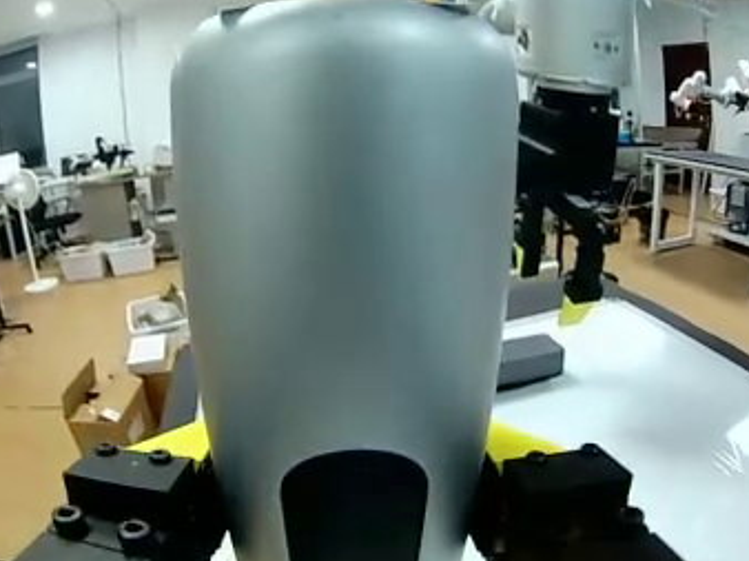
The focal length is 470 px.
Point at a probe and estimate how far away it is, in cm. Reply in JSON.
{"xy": [344, 375], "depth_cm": 6.7}
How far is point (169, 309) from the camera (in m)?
2.038
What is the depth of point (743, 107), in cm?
228.1
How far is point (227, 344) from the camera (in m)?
0.071
